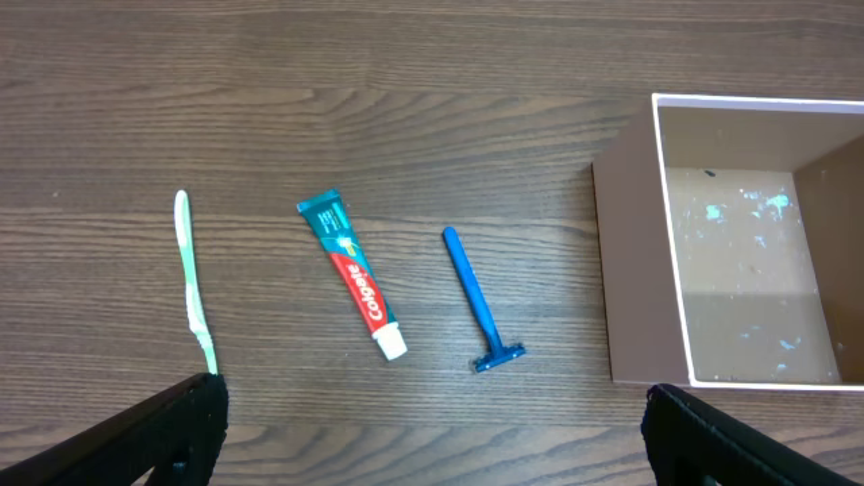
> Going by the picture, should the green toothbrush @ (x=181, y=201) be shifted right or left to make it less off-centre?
right
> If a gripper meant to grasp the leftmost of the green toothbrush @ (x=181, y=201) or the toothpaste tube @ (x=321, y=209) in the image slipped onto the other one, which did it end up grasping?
the toothpaste tube
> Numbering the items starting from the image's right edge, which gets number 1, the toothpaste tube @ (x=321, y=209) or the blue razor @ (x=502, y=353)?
the blue razor
